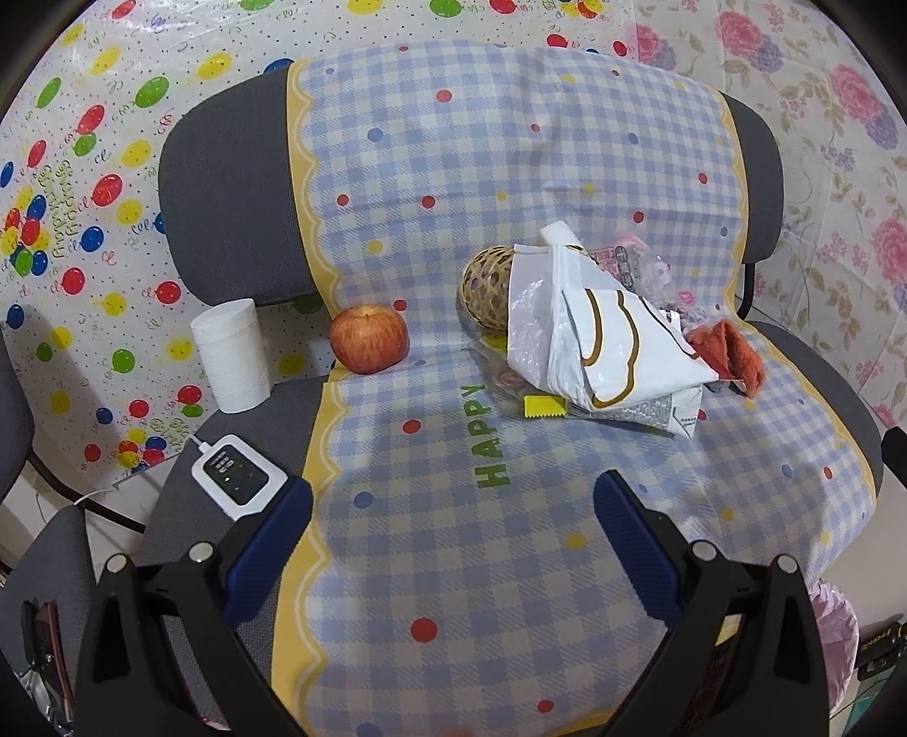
distance from the orange cloth @ <723, 339> to the woven ball @ <483, 285> (millimeters) = 249
foreground pick, the blue checked cloth @ <474, 597> vs the orange cloth @ <723, 339> = blue checked cloth
the apple grasp width (millimeters) = 79
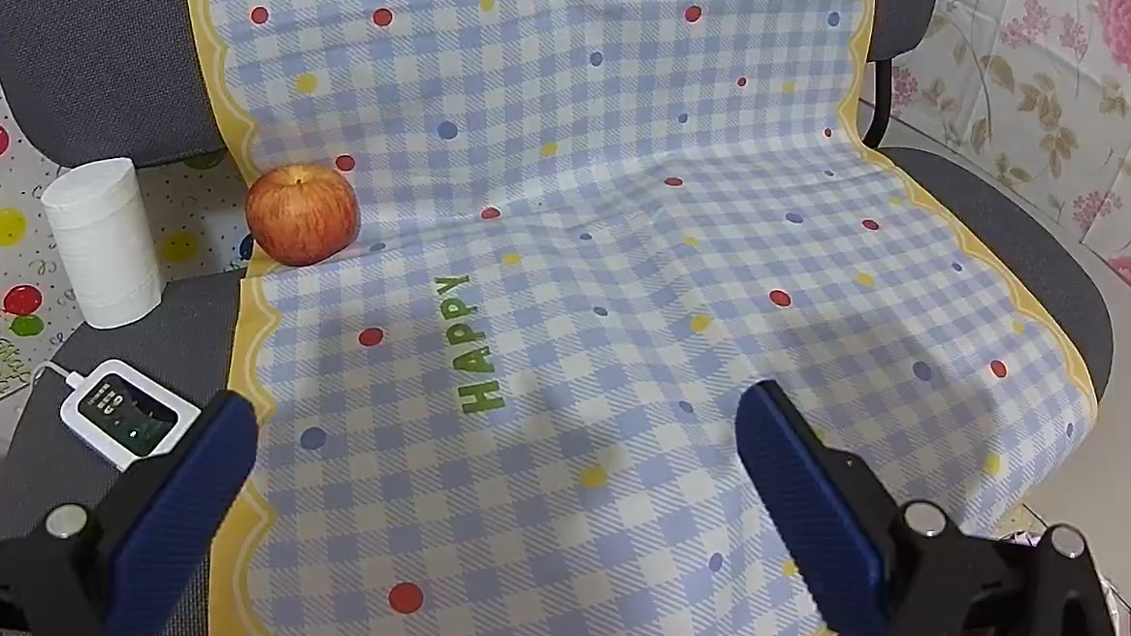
distance from the red apple @ <300, 209> to the blue checked cloth @ <569, 8> (millimeters) = 244
the red apple @ <300, 209> grasp width (millimeters) = 79
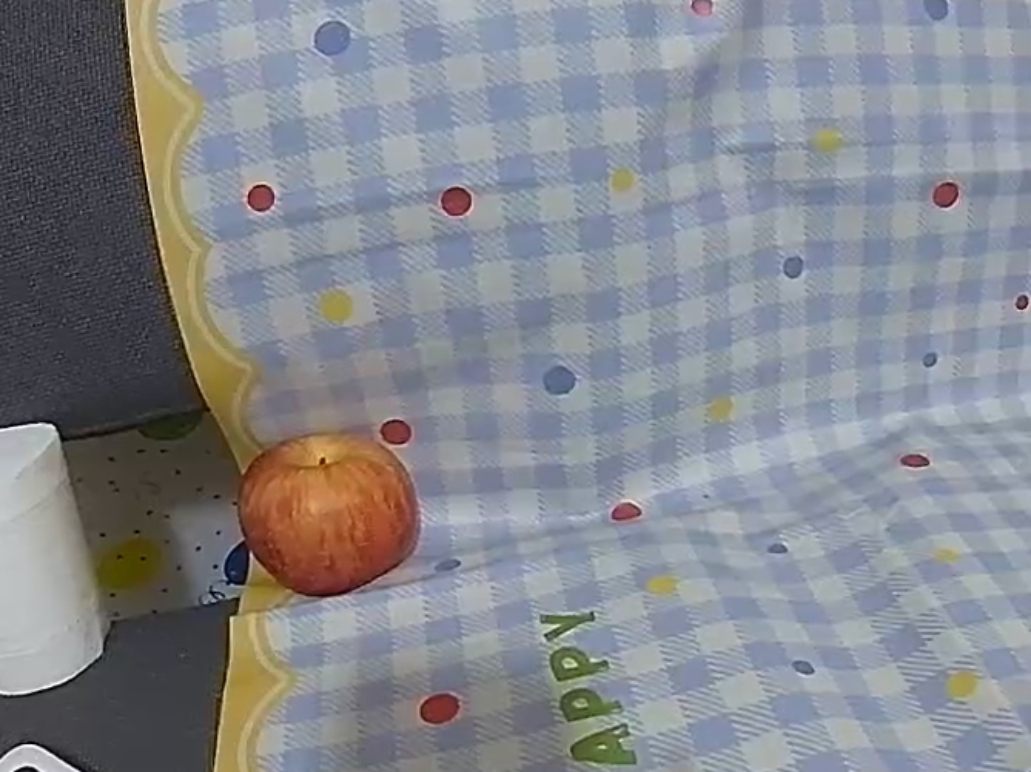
distance from the balloon-print sheet @ <746, 181> to the apple @ <327, 507> (millimeters) = 242
